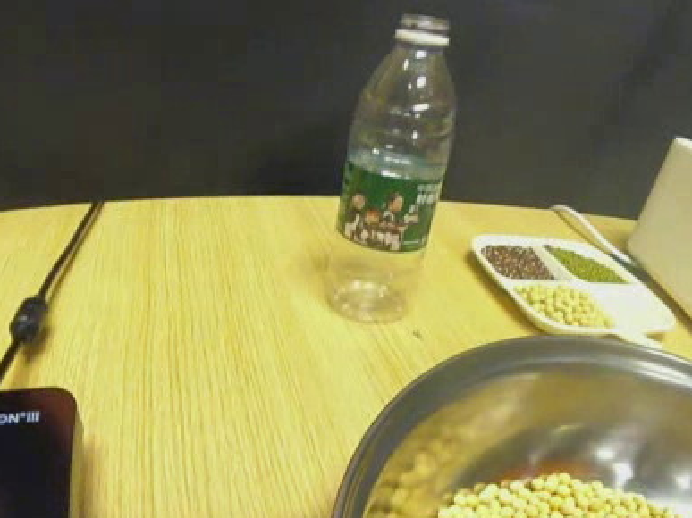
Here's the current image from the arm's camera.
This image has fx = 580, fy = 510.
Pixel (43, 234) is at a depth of 45.9 cm.
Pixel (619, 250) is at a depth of 58.9 cm.
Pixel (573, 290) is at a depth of 45.1 cm.
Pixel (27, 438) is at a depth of 18.5 cm.
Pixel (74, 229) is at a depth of 47.3 cm.
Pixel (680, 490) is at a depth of 23.7 cm.
